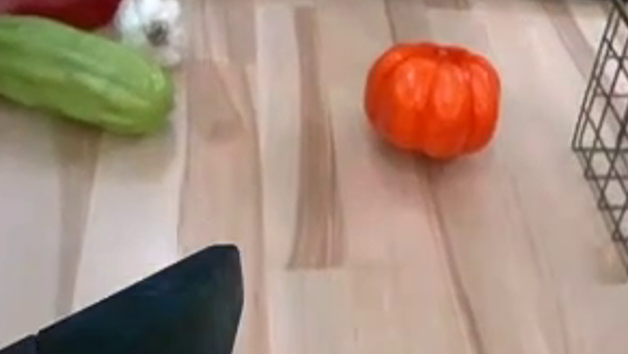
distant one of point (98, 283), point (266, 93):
Point (266, 93)
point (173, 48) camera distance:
44.7 centimeters
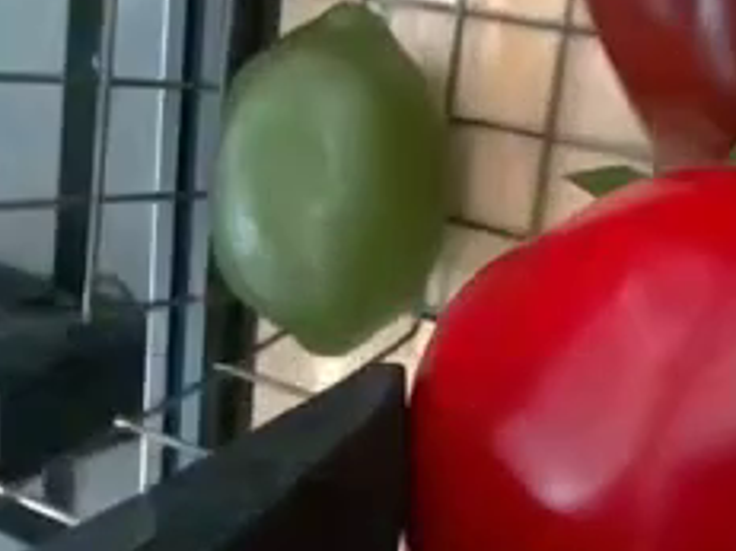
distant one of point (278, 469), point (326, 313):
Point (326, 313)
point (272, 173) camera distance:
22.6 centimeters
